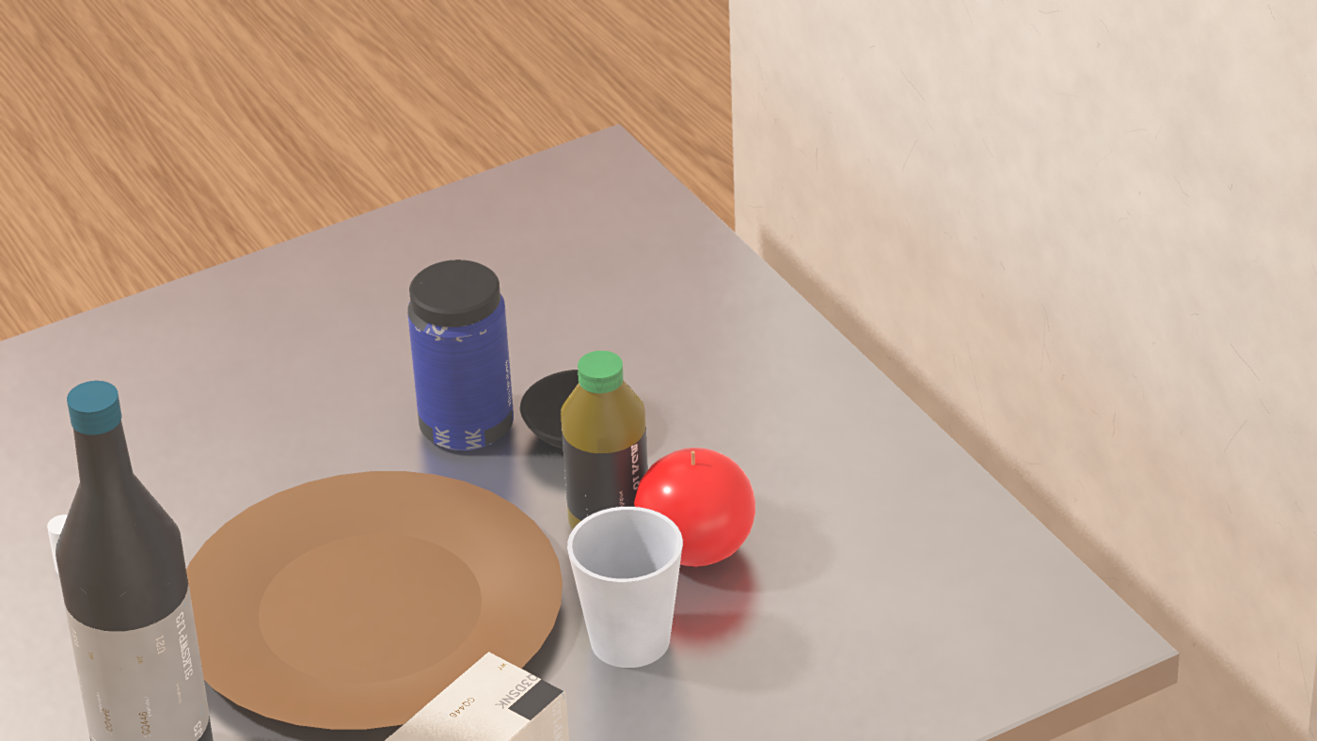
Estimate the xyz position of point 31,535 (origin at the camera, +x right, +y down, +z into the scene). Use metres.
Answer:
(-0.434, 0.114, 2.391)

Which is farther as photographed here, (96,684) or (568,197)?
(568,197)

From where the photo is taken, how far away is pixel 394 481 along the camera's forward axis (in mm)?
2401

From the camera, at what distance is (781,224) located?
283.1 centimetres

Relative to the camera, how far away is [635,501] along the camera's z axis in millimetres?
2328

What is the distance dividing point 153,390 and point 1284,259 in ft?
2.736

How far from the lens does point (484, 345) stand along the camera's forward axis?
239.1 centimetres

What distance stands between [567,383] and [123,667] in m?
0.487

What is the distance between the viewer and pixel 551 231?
265.5 centimetres

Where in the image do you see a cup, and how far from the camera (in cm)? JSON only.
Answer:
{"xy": [626, 582], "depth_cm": 220.3}

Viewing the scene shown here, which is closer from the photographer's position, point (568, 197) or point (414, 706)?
point (414, 706)

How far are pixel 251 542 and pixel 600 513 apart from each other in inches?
10.32

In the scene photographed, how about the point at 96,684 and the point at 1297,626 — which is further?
the point at 1297,626

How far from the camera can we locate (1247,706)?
7.962ft

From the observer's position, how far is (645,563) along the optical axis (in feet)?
7.470

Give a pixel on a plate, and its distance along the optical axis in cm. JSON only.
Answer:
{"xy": [368, 596], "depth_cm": 232.2}

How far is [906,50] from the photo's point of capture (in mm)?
2542

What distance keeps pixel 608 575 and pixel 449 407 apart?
20.9 centimetres

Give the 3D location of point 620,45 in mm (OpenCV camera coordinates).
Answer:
(-49, -421, 4474)
